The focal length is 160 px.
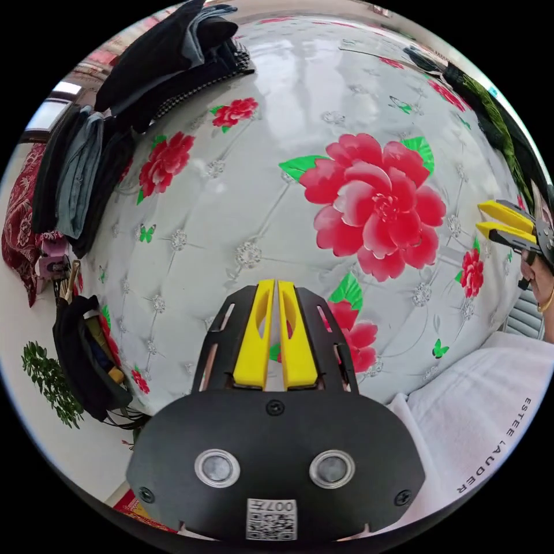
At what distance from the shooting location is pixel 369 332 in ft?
0.665

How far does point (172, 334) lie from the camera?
0.268 m

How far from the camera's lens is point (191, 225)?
23.3cm

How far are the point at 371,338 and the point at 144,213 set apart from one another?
475 millimetres

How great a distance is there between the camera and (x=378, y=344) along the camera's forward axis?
202mm

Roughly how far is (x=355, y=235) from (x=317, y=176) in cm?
9.5

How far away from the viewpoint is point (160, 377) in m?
0.298

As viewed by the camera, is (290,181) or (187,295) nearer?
(290,181)

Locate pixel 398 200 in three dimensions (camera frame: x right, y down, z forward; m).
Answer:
(0.165, -0.111, 0.173)

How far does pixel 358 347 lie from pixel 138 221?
478 mm

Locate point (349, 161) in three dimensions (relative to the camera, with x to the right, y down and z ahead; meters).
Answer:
(0.098, -0.167, 0.180)

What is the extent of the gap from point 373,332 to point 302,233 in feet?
0.560

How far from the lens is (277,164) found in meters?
0.199

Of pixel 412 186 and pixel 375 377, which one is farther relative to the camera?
pixel 375 377

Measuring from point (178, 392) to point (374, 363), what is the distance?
424 mm

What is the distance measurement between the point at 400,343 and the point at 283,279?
0.203 metres

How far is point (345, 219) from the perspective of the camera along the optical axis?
7.52 inches

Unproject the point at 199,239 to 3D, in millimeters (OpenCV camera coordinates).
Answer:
(-126, -65, 233)

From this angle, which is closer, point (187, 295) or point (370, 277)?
point (370, 277)

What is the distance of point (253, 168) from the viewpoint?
20.6 centimetres

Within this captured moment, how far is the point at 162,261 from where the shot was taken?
9.91 inches
